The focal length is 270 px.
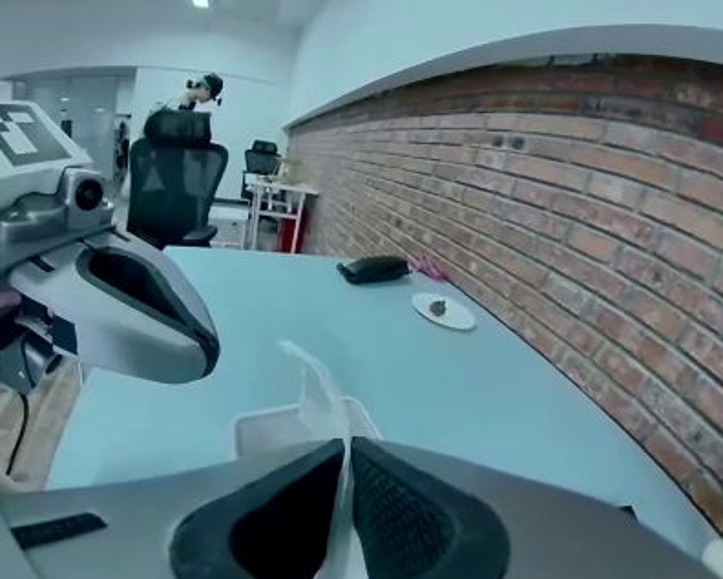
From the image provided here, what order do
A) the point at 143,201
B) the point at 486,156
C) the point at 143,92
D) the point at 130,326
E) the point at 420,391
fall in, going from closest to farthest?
the point at 130,326, the point at 420,391, the point at 486,156, the point at 143,201, the point at 143,92

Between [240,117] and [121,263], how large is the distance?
15.466ft

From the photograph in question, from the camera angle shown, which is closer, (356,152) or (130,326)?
(130,326)

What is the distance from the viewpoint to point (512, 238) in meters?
0.665

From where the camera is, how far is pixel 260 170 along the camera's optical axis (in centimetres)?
336.6

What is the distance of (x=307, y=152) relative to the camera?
2761 millimetres

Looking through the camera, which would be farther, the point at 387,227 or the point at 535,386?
the point at 387,227

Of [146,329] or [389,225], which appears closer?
[146,329]

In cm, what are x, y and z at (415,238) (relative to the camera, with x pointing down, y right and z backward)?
(-19.6, 20.6, -104.2)

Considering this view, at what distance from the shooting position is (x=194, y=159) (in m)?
1.123

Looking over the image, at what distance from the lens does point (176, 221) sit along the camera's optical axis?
1.166m

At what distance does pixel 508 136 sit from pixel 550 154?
0.152 meters

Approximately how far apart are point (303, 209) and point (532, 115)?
216.9cm

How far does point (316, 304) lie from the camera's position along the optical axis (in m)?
0.537

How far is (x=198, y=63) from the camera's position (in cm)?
315.9

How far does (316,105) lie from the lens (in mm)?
2018

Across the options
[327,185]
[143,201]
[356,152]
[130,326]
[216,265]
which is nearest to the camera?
[130,326]

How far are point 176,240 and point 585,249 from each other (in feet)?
5.079

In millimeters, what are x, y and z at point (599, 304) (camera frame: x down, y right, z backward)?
(24, 479, -459)

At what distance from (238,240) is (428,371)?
2867 mm

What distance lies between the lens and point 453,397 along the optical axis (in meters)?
0.382

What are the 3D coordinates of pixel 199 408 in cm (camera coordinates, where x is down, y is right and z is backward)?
(13.3, -18.2, -26.7)

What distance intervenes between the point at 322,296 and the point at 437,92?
0.932 meters
